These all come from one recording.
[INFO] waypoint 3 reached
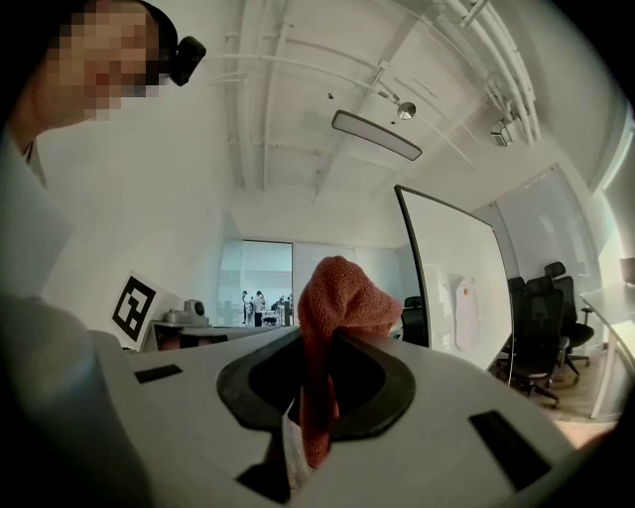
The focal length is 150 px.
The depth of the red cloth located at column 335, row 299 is 0.09 m.
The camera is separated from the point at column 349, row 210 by 3.22 m.
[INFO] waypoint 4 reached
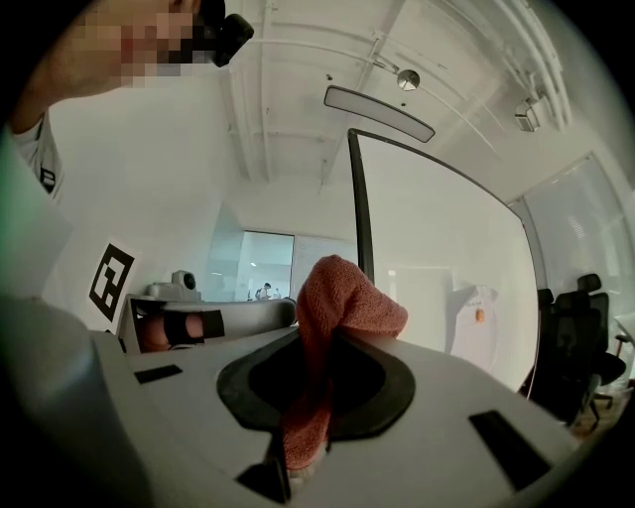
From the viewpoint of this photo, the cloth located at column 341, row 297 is 0.09 m away.
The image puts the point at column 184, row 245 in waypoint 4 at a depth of 1.16 m.
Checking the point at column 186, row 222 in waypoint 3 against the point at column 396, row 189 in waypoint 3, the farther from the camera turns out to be the point at column 186, row 222 in waypoint 3.
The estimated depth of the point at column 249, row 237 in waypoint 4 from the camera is 2.54 m.
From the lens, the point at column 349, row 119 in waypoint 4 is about 1.67 m away.
